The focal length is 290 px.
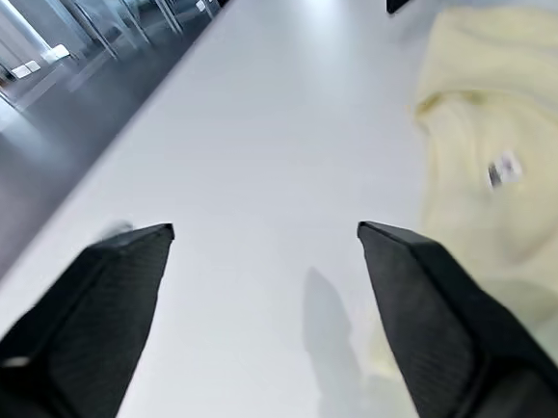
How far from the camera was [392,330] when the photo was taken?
0.08 metres

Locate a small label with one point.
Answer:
[505, 171]

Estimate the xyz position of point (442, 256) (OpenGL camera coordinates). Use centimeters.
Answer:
(3.7, -1.1, -6.4)

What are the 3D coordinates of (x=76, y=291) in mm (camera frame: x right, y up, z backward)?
(-39, -16, -57)

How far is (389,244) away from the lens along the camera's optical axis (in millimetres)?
76

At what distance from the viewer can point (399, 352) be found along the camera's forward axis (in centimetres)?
7.3

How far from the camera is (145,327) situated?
81mm

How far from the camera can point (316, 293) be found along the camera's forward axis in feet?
0.63

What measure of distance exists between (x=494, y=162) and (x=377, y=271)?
0.16m

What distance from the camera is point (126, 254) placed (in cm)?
7.0

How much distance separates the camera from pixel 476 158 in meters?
0.20

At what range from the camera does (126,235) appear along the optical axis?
0.274 feet
